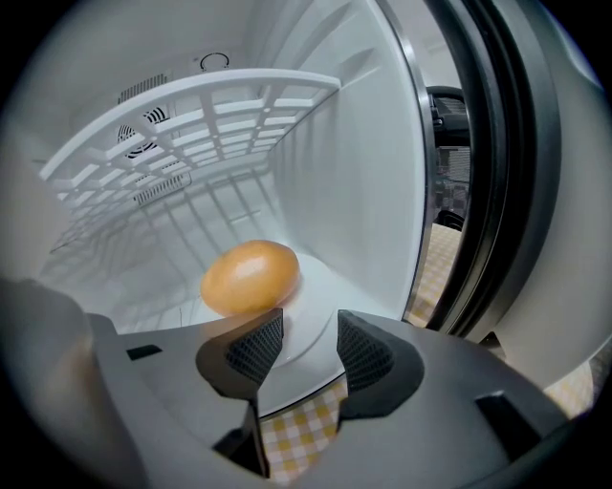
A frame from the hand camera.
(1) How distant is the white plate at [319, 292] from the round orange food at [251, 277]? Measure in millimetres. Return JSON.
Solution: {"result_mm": 73}
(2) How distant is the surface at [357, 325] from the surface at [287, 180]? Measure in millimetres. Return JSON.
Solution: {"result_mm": 168}
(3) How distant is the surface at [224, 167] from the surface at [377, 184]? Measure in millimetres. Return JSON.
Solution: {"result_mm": 206}
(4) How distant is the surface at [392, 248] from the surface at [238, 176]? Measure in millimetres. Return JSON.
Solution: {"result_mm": 217}
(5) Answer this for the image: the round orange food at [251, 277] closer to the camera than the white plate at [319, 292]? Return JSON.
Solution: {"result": true}
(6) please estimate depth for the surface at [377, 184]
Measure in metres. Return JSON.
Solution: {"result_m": 0.076}
